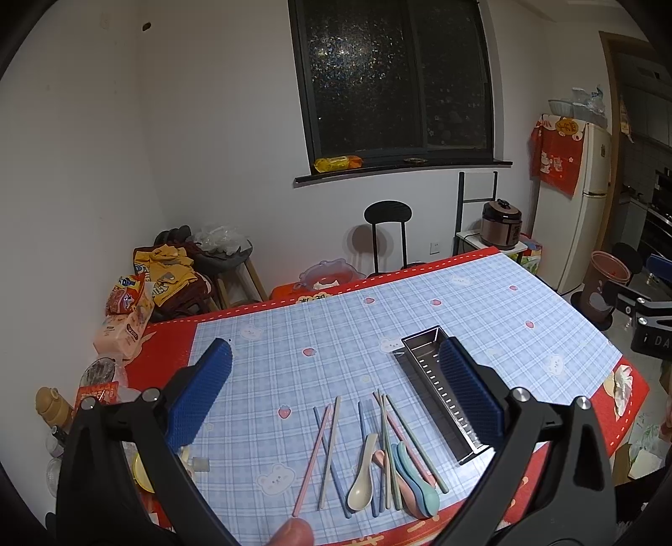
Q: The perforated steel tray at <437, 399> is how far from the camera?
a. 0.40 m
b. 0.68 m
A: a
Q: Answer this for the image: the point at <248, 180> closer to the camera than the point at <296, 229>?
a. No
b. Yes
A: b
Q: Tell me the distance from the viewpoint to the point at <295, 118>.
a. 0.70 m
b. 1.13 m
A: b
